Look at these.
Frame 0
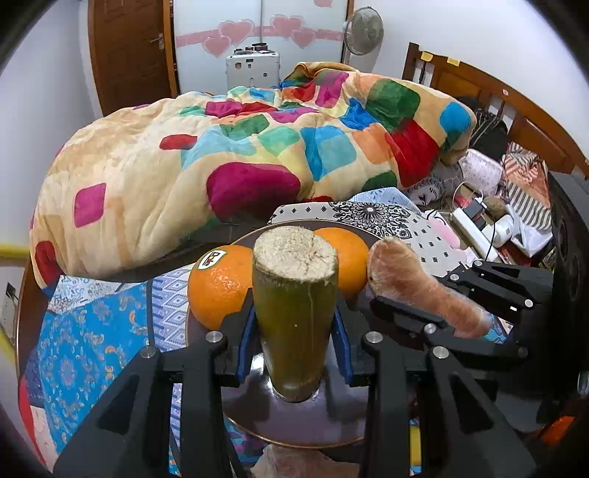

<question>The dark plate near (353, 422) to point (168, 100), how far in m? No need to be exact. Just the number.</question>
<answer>0.95</answer>
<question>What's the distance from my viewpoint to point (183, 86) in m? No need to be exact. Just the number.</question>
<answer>1.34</answer>
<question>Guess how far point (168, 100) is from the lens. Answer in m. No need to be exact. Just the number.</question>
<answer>0.62</answer>
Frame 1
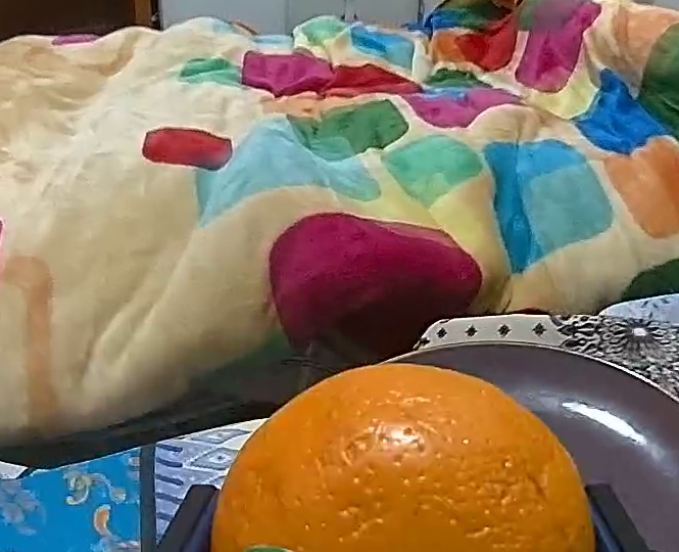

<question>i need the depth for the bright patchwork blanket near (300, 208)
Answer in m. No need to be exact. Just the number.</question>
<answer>0.43</answer>
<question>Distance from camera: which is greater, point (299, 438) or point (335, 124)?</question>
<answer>point (335, 124)</answer>
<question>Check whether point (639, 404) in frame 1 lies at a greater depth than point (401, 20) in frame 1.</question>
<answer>Nope.</answer>
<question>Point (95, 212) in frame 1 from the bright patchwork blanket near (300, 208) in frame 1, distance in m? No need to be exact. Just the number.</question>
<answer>0.17</answer>
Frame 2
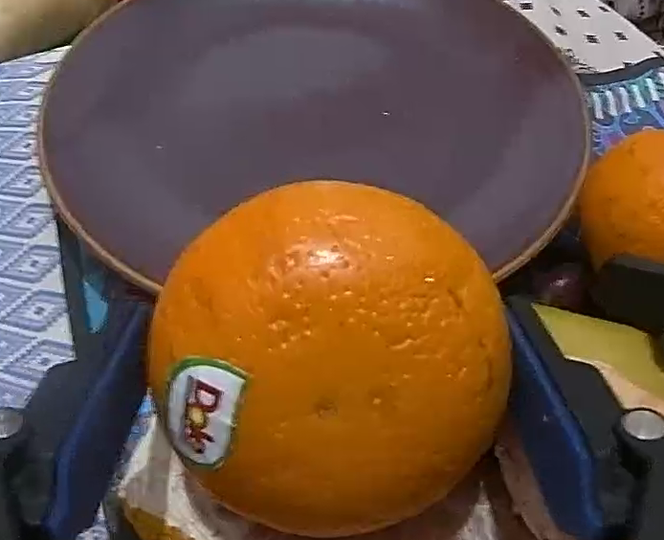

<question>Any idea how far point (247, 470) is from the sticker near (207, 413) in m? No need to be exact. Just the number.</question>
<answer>0.01</answer>
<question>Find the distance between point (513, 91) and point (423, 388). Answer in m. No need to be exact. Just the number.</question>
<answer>0.16</answer>
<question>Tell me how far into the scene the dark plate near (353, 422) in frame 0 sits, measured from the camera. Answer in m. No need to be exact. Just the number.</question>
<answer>0.11</answer>
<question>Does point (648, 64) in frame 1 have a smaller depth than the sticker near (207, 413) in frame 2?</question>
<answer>Nope.</answer>
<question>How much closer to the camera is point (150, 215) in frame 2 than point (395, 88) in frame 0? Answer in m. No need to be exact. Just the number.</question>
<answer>0.30</answer>
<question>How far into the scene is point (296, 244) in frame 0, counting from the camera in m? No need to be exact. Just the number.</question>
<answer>0.08</answer>
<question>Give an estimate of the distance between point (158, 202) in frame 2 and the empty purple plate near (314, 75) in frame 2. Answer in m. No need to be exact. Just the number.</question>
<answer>0.08</answer>
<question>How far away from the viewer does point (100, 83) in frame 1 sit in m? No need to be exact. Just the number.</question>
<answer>0.74</answer>
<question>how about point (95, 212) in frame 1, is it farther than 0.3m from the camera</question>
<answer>Yep.</answer>
